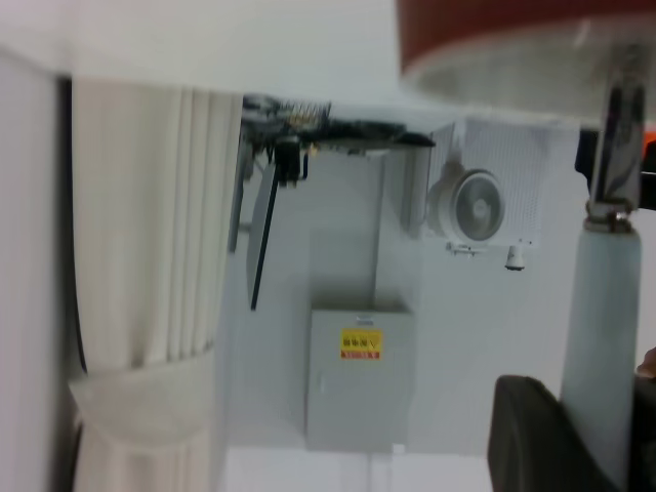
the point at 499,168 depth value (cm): 199
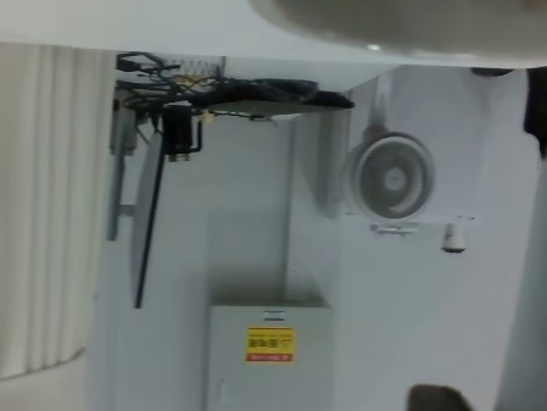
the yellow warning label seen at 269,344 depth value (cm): 212
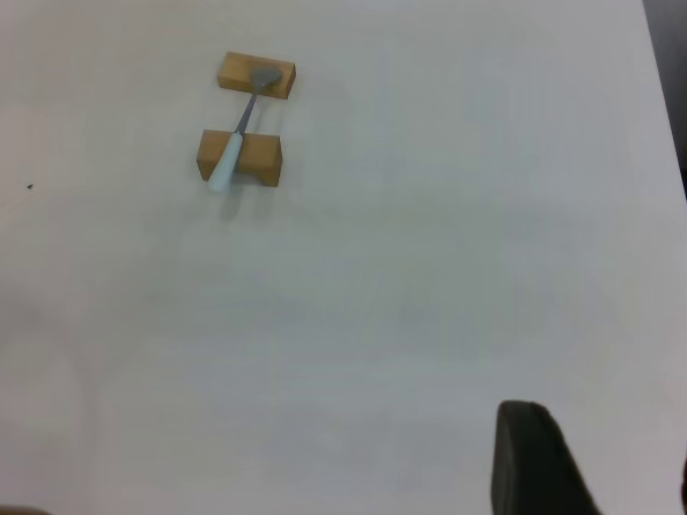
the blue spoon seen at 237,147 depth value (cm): 54
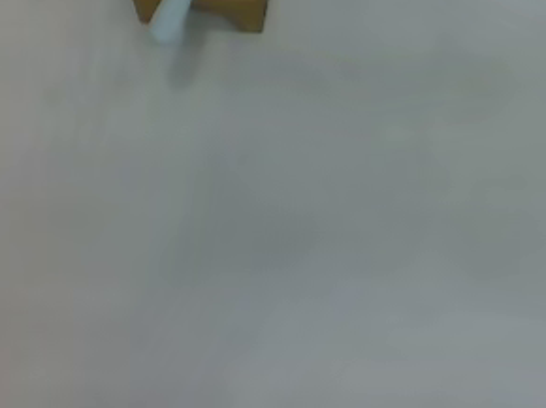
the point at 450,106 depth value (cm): 54
